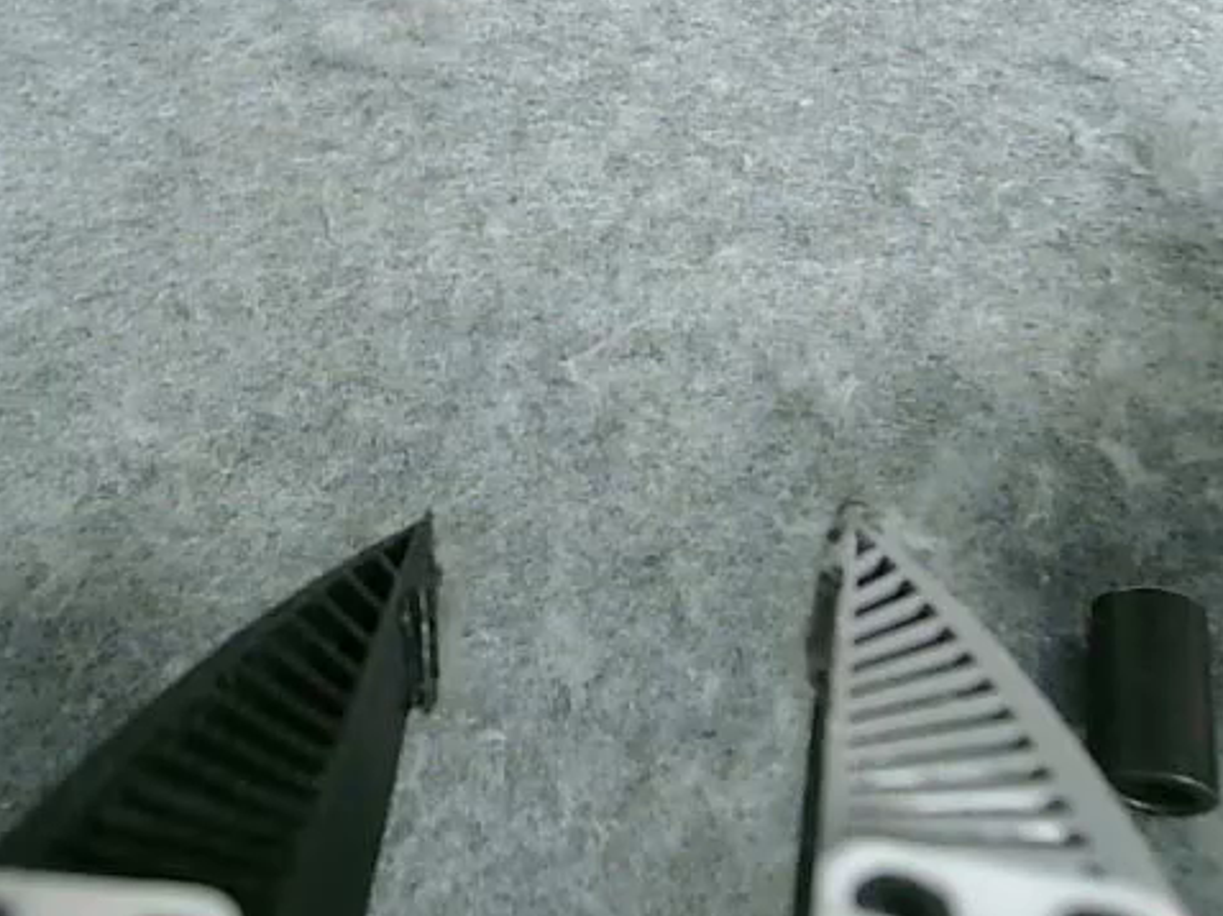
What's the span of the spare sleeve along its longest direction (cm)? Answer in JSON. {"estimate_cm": 3.5}
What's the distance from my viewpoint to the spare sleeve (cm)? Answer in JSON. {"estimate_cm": 18.2}
